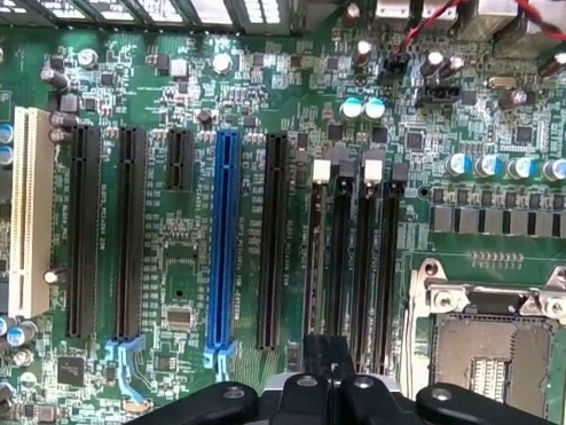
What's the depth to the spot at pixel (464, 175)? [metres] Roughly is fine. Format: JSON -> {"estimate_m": 0.19}
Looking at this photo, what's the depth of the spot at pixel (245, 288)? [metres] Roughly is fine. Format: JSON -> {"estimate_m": 0.20}
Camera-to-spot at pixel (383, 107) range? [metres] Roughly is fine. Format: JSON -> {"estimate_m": 0.18}
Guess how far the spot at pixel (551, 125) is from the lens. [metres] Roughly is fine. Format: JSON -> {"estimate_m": 0.19}
